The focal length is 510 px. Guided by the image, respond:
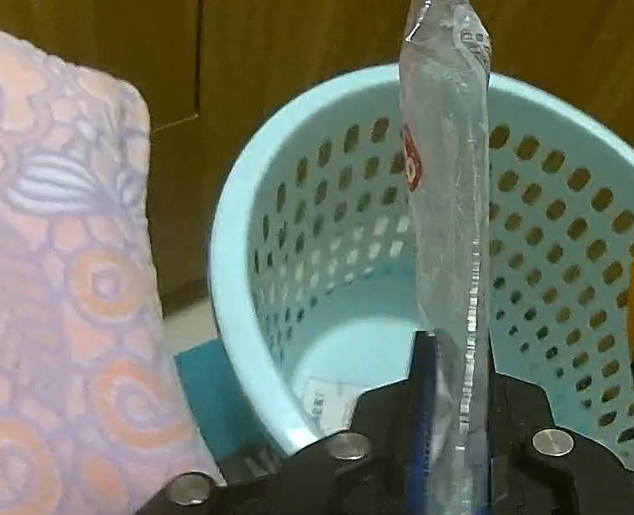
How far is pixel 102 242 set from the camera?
13.9 cm

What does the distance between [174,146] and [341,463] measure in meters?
0.532

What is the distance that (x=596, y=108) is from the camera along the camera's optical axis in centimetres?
58.4

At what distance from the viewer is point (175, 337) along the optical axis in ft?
2.646

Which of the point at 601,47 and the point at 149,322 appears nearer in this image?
the point at 149,322

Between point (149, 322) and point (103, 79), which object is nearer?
point (149, 322)

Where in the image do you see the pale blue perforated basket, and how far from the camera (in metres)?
[256,201], 0.215 metres

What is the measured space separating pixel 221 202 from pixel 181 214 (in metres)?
0.477

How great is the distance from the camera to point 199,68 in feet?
1.611

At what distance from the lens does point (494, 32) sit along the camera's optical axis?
0.681 metres

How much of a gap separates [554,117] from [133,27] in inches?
14.22

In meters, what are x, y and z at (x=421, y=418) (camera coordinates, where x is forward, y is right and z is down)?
(0.088, 0.018, 0.029)

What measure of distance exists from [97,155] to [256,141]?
8.4cm

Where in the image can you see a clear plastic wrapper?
[448,167]

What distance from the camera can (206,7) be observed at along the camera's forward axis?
43.4 centimetres

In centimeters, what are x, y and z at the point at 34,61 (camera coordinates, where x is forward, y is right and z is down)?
(17.5, -12.0, -7.3)

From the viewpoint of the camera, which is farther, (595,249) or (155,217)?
(155,217)

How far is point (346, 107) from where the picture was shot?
26.1 cm

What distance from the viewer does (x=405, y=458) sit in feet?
0.263
